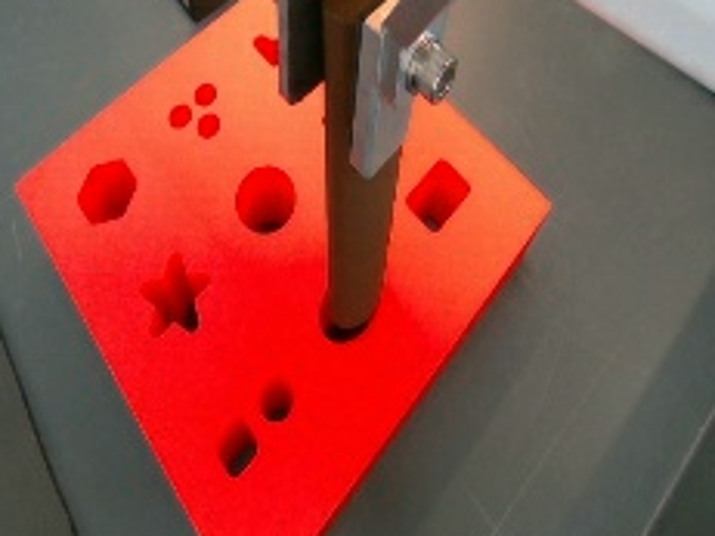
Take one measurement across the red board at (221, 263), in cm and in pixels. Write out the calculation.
Actual span ≈ 23.7 cm
Endpoints: (62, 147), (412, 402)
Span in pixels = √((412 - 62)² + (402 - 147)²) = 433 px
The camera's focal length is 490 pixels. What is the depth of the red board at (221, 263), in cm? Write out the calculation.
Distance from the camera = focal length · actual span / span in pixels = 490 · 23.7 / 433 = 26.8 cm
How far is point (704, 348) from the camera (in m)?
0.30
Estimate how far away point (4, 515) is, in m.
0.24
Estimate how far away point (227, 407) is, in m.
0.24
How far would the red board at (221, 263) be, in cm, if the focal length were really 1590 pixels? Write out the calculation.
Distance from the camera = focal length · actual span / span in pixels = 1590 · 23.7 / 433 = 87.0 cm
